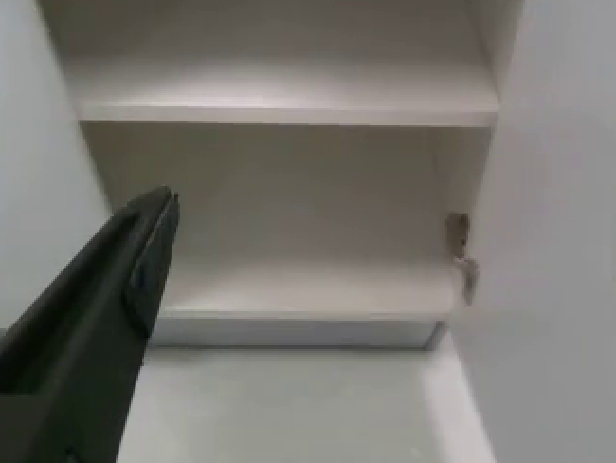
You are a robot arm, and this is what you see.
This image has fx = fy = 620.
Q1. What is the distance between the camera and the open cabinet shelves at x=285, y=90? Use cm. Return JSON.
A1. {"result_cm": 54.9}

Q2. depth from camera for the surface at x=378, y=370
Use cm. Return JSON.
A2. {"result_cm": 80.2}

